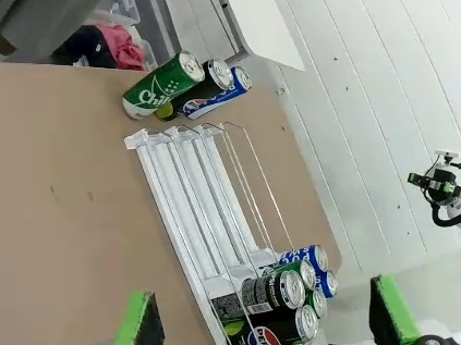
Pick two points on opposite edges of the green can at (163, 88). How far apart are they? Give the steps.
Physical size ≈ 4.8 cm
Edges: (152, 72), (171, 99)
Size in the image = sqrt((171 - 152)^2 + (99 - 72)^2) = 33 px
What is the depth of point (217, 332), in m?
0.566
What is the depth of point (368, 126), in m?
2.054
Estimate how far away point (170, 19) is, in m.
2.420
